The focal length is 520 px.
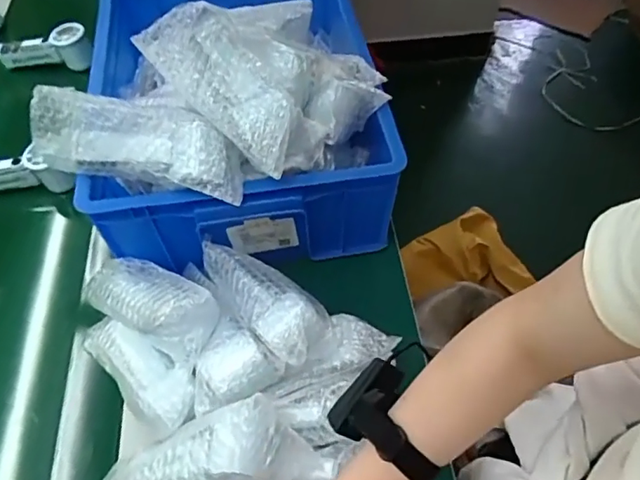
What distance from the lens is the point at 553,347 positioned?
340 millimetres

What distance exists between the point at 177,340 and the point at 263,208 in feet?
0.524

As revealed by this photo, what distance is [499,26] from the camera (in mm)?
2085

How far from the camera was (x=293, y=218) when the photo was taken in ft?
2.014

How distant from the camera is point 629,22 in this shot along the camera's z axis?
1.896 m

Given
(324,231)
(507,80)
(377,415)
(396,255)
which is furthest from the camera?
(507,80)

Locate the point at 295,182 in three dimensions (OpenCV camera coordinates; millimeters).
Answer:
(-25, -60, 541)

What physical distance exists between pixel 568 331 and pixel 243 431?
254mm

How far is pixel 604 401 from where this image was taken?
0.433 m

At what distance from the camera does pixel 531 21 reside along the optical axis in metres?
2.133

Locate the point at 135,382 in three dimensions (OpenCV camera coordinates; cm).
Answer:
(-18.5, 14.3, 52.6)

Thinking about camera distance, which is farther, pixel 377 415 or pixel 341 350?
pixel 341 350

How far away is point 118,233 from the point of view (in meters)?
0.566

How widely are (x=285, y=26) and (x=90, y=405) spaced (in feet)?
1.666

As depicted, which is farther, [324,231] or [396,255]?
[396,255]

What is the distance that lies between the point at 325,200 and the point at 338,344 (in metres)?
0.155

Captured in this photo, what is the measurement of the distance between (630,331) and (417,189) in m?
1.647

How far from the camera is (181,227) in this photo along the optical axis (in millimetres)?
597

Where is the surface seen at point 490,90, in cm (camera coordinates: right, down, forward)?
(61.7, -54.1, 190.2)

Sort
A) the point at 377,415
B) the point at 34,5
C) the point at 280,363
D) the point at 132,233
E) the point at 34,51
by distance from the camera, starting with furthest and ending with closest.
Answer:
the point at 34,5
the point at 34,51
the point at 132,233
the point at 280,363
the point at 377,415

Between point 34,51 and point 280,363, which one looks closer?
point 280,363

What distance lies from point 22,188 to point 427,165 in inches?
54.64

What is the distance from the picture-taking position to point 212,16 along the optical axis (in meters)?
0.544
